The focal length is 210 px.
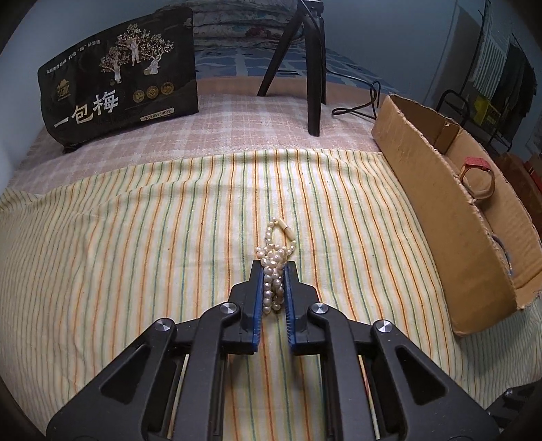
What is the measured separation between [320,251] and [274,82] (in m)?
0.338

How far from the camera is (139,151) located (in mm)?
186

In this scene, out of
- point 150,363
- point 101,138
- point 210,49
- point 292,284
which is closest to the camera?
point 150,363

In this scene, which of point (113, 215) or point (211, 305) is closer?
point (211, 305)

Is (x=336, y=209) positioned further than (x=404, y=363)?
Yes

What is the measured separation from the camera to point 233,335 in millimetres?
67

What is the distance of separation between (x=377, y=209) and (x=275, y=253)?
0.097 meters

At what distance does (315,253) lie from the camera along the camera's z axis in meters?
0.135

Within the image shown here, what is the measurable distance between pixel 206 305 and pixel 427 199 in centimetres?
18.3

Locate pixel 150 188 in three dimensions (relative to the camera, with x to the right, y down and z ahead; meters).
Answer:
(-0.097, -0.025, 0.150)

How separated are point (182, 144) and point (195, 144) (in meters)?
0.015

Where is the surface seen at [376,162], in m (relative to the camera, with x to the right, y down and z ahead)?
(0.114, -0.062, 0.203)

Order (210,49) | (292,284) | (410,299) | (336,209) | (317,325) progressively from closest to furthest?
(317,325)
(292,284)
(410,299)
(336,209)
(210,49)

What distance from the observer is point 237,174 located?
169mm

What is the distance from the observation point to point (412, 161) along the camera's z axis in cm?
15.6

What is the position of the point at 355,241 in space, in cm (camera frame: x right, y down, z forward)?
(6.1, 1.5, 14.3)

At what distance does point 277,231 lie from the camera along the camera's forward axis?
143 mm

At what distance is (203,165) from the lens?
17.2 cm

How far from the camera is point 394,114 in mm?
170

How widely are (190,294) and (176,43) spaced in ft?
0.860

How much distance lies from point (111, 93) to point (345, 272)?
0.314 m

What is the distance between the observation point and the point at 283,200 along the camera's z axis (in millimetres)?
158

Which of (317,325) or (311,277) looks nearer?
(317,325)
